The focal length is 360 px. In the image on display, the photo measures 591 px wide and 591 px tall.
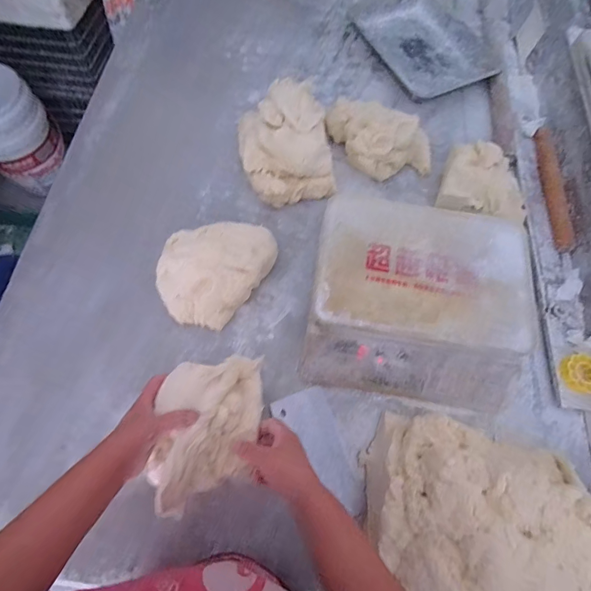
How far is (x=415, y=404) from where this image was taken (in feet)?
1.903

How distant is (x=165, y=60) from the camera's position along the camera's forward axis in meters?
0.845

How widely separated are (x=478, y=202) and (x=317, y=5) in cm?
71.8

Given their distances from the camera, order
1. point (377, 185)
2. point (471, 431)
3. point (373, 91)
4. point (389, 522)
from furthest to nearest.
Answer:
point (373, 91) → point (377, 185) → point (471, 431) → point (389, 522)

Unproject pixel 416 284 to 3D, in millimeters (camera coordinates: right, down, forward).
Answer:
(188, -16, 554)

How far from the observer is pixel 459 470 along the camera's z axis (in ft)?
1.408

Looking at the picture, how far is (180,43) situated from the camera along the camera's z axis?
872 mm

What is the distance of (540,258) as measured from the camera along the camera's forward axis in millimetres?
697

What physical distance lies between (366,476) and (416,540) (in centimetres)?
11.4

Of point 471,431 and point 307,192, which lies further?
point 307,192

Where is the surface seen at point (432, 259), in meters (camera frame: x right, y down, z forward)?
(0.221, -0.058, 0.571)

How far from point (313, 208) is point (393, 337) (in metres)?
0.313

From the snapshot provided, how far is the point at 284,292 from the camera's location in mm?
647

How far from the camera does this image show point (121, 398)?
1.872 feet

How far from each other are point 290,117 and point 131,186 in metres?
0.337

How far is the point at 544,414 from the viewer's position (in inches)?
23.39

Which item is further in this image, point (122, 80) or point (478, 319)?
point (122, 80)

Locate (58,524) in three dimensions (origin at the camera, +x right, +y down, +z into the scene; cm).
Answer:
(-23.4, 22.6, 35.1)

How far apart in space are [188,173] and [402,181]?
0.446 meters

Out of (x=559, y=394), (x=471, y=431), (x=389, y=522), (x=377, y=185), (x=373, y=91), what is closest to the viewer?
(x=389, y=522)

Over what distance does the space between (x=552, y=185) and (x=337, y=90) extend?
524 millimetres

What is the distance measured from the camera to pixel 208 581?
0.324m

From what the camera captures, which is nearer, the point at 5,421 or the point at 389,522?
the point at 389,522
